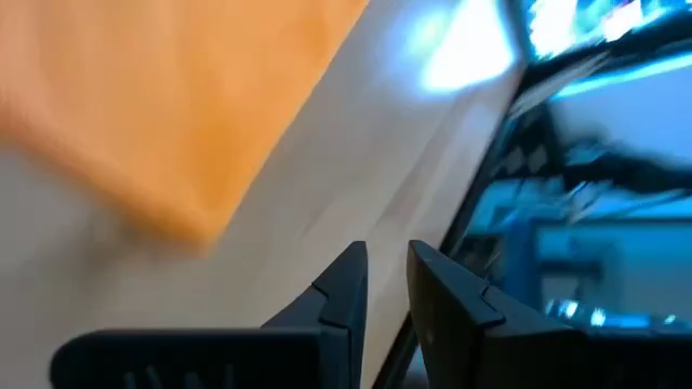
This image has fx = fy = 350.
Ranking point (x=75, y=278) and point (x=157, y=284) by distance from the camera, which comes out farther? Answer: Point (x=157, y=284).
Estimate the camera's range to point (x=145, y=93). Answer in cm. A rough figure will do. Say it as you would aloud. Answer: Seventeen centimetres.
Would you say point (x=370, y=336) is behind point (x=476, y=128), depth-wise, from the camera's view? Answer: No.
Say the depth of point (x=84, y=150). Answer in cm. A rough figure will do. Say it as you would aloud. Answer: Fifteen centimetres.
